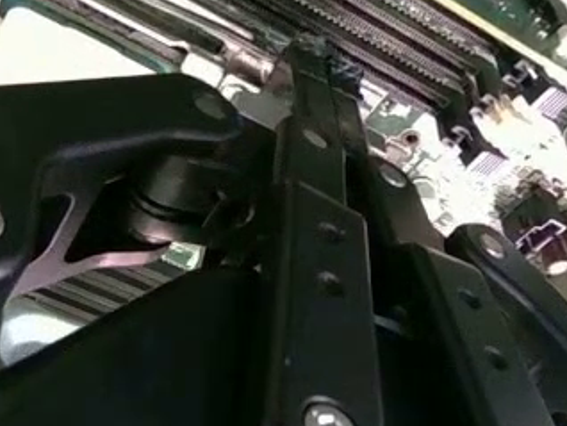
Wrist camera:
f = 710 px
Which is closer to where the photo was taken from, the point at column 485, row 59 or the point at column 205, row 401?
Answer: point at column 205, row 401
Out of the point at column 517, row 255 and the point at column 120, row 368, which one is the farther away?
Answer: point at column 517, row 255
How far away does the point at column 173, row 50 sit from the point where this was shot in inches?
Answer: 6.2
